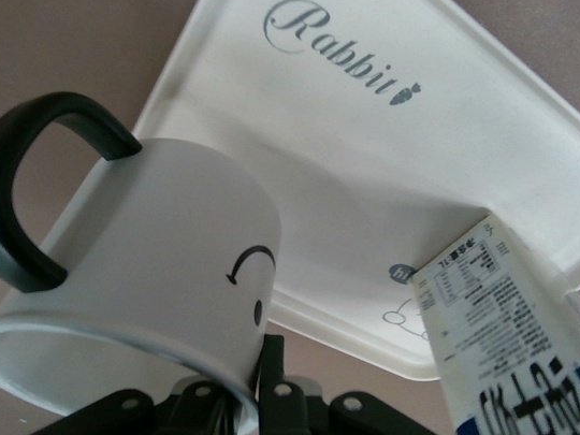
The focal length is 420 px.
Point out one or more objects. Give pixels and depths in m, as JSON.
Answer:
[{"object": "milk", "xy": [511, 361], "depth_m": 0.194}, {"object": "tray", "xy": [362, 148], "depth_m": 0.239}, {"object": "white cup", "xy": [146, 265], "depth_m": 0.123}]

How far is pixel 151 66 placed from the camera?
21.0 cm

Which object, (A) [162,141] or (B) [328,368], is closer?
(A) [162,141]

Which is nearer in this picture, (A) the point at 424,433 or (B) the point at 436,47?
(A) the point at 424,433

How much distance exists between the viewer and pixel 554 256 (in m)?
0.29

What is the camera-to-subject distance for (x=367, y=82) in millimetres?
217

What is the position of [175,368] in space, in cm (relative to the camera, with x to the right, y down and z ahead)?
(-5.3, 6.9, 18.9)

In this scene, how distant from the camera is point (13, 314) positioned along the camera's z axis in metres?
0.11

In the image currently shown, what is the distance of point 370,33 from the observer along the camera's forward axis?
0.20 metres

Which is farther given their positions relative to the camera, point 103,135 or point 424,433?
point 103,135

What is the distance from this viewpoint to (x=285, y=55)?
208 mm

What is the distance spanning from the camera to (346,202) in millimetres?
260

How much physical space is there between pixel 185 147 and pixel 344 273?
16.9cm

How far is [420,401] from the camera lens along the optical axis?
1.269 feet

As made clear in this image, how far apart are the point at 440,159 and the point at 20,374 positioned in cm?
22.8

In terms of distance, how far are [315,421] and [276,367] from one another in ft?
0.09

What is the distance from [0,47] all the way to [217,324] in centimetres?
18.6

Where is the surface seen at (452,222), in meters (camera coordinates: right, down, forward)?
(0.105, 0.003, 0.271)
